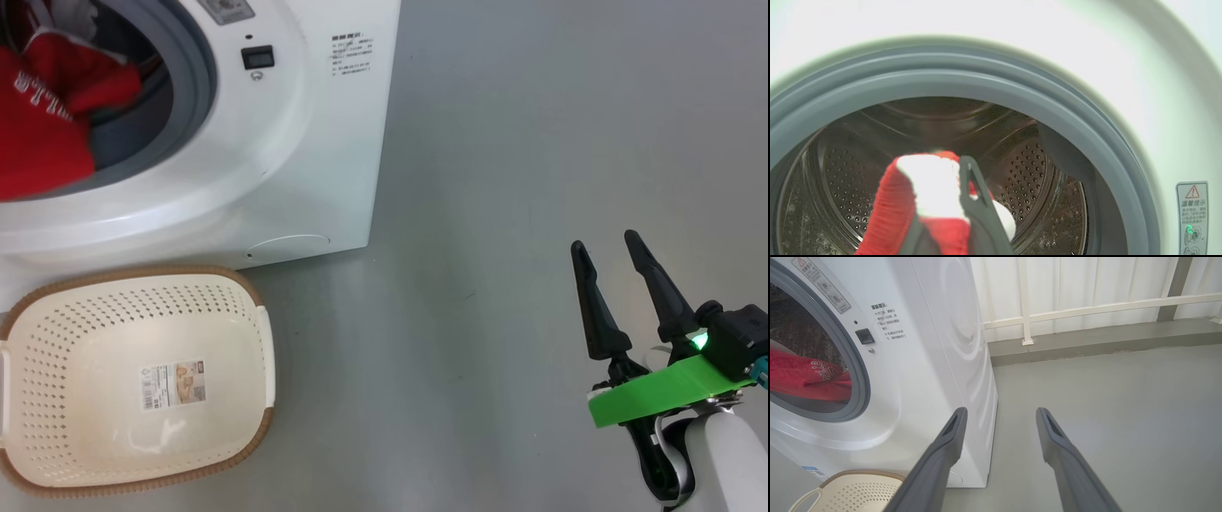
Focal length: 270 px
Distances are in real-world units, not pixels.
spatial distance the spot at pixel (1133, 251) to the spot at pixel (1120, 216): 2.7 cm
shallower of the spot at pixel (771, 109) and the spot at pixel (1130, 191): the spot at pixel (771, 109)
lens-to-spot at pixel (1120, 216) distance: 17.6 cm
